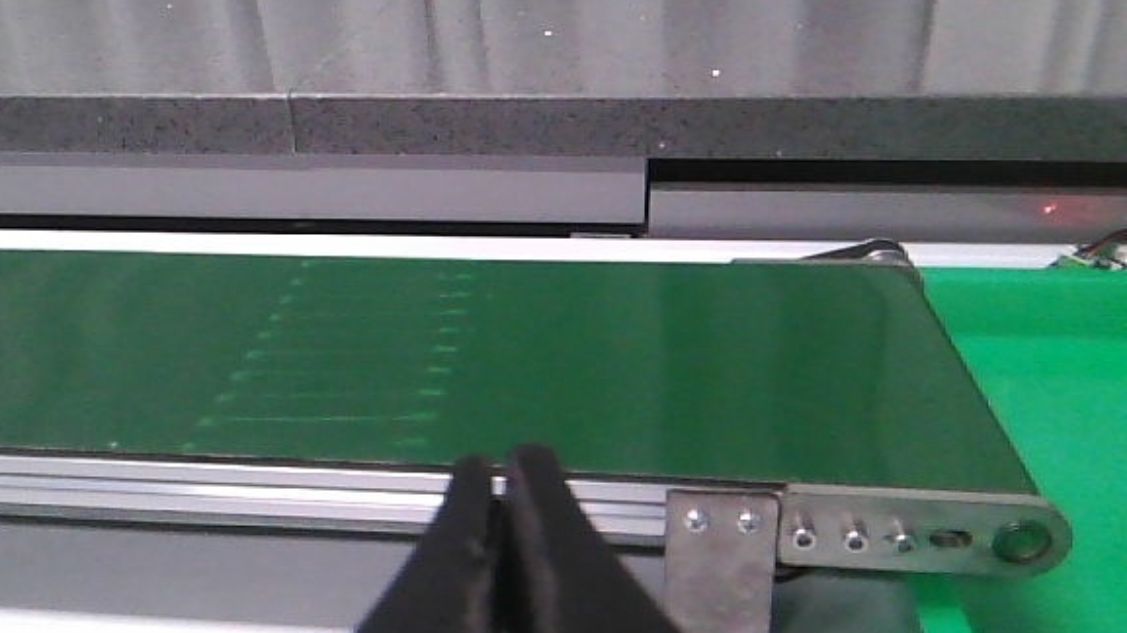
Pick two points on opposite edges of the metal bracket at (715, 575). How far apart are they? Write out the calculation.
Real size ≈ 3.3 cm
Edge pixels: (664, 573), (773, 579)
Size in pixels = sqrt((773 - 664)^2 + (579 - 573)^2) = 109 px
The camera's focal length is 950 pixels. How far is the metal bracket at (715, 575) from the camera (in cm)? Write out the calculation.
Depth = focal length * real size / size in pixels = 950 * 3.3 / 109 = 28.8 cm
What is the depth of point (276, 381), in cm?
35.0
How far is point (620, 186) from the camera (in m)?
0.594
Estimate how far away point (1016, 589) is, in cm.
33.3
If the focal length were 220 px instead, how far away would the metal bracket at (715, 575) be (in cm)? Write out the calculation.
Depth = focal length * real size / size in pixels = 220 * 3.3 / 109 = 6.7 cm
